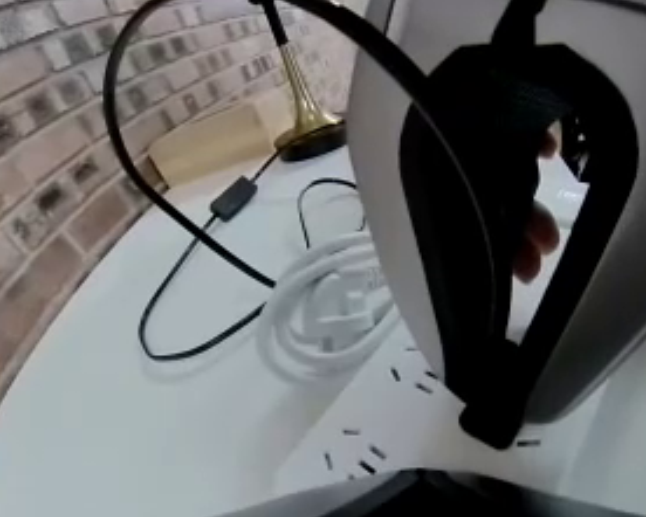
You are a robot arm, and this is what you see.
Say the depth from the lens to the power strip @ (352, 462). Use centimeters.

11.5 centimeters

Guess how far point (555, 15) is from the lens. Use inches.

2.4 inches

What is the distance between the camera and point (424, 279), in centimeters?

10.3 centimeters

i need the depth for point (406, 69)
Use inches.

3.1 inches

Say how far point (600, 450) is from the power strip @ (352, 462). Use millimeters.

99 millimeters

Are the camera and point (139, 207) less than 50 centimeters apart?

nope

